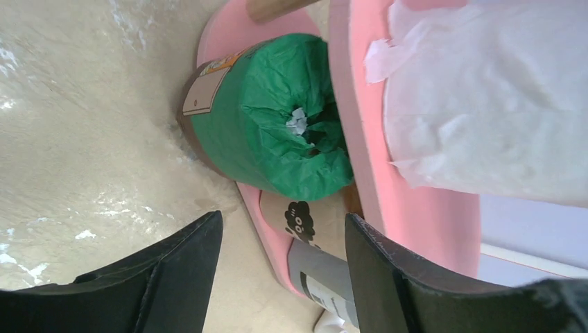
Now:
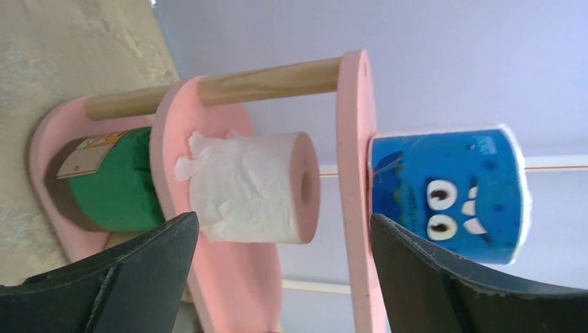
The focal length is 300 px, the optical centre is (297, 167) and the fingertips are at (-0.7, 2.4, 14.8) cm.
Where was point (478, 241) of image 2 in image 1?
out of view
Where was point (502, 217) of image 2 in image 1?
out of view
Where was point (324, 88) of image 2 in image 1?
out of view
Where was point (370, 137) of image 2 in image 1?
out of view
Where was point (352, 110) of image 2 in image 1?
out of view
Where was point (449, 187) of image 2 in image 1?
out of view
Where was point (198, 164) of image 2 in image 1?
[403, 53]
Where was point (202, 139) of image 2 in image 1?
[409, 14]
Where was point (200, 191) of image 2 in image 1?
[404, 102]
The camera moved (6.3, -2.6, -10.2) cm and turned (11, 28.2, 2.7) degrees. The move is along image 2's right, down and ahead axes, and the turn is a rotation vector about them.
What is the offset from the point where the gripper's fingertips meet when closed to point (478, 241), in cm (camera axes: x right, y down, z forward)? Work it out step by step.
Match in image 1: out of view, so can't triangulate
Depth ≈ 20.9 cm
Right of the camera = (x − centre x) × depth ÷ focal length = (478 − 297) × 20.9 ÷ 300 = 12.6 cm
Down from the camera = (y − centre y) × depth ÷ focal length = (241 − 167) × 20.9 ÷ 300 = 5.2 cm
From the fingertips = (right, down, depth) − fingertips = (12.6, 5.2, 20.9) − (-0.7, 2.4, 14.8) = (13.3, 2.8, 6.1) cm
Would closing now pinch that exact spot? no
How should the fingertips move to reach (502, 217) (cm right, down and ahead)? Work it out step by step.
Match in image 1: out of view, so can't triangulate
Depth ≈ 20.0 cm
Right of the camera = (x − centre x) × depth ÷ focal length = (502 − 297) × 20.0 ÷ 300 = 13.7 cm
Down from the camera = (y − centre y) × depth ÷ focal length = (217 − 167) × 20.0 ÷ 300 = 3.3 cm
From the fingertips = (right, down, depth) − fingertips = (13.7, 3.3, 20.0) − (-0.7, 2.4, 14.8) = (14.4, 0.9, 5.2) cm
Would closing now pinch that exact spot? no
